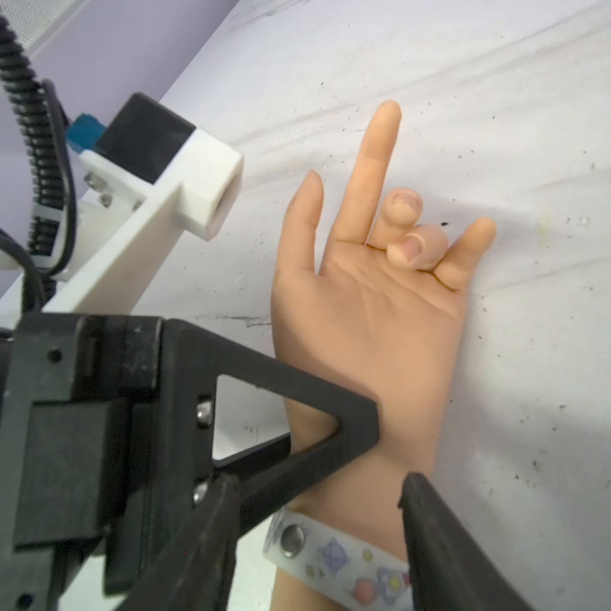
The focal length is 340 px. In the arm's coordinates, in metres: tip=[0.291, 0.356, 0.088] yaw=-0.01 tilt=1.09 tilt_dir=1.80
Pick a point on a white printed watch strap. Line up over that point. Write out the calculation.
White printed watch strap: pixel (337, 560)
Spot straight below the gripper: (362, 505)
Error right in the image ≈ -0.008 m
Error up in the image ≈ -0.015 m
Image right, in the arm's axes = (cos(yaw), sin(yaw)) = (cos(-0.01), sin(-0.01)) = (1.000, -0.010)
Image up, in the arm's axes = (-sin(yaw), cos(yaw)) = (0.010, 1.000)
Move = error right × image right + error up × image up = -0.008 × (1.000, -0.010) + (-0.015) × (0.010, 1.000) = (-0.008, -0.015) m
New position = tip + move = (0.291, 0.356) + (-0.008, -0.015) = (0.283, 0.341) m
Distance to move = √((-0.008)² + (-0.015)²) = 0.017 m
Lined up already (within 0.02 m)? 0.017 < 0.02, so yes
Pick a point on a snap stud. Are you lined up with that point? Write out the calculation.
Snap stud: pixel (293, 535)
Spot straight below the gripper: (362, 505)
Error right in the image ≈ -0.022 m
Error up in the image ≈ -0.008 m
Image right, in the arm's axes = (cos(yaw), sin(yaw)) = (cos(-0.01), sin(-0.01)) = (1.000, -0.010)
Image up, in the arm's axes = (-sin(yaw), cos(yaw)) = (0.010, 1.000)
Move = error right × image right + error up × image up = -0.022 × (1.000, -0.010) + (-0.008) × (0.010, 1.000) = (-0.022, -0.008) m
New position = tip + move = (0.291, 0.356) + (-0.022, -0.008) = (0.269, 0.348) m
Distance to move = √((-0.022)² + (-0.008)²) = 0.023 m
Lined up (within 0.02 m)? 0.023 ≥ 0.02, so no
